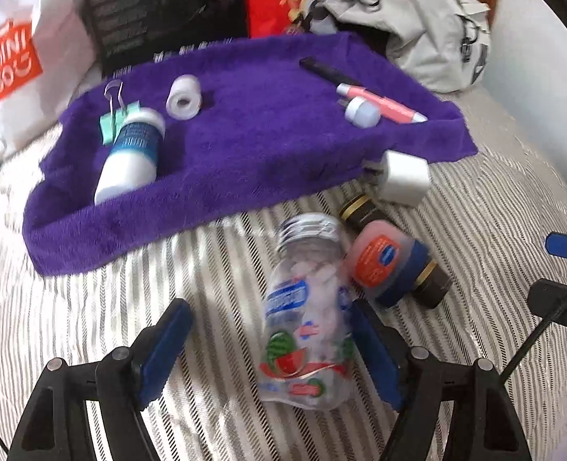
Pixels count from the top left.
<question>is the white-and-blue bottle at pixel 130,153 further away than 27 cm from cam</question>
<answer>no</answer>
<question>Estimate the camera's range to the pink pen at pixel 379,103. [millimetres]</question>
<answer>around 189 mm</answer>
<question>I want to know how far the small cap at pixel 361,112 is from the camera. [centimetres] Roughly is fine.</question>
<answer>around 17 cm</answer>
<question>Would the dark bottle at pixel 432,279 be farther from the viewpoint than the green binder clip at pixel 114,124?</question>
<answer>no</answer>
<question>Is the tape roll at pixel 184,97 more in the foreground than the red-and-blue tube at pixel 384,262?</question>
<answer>no</answer>
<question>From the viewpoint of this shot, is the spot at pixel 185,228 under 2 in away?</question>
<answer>no</answer>
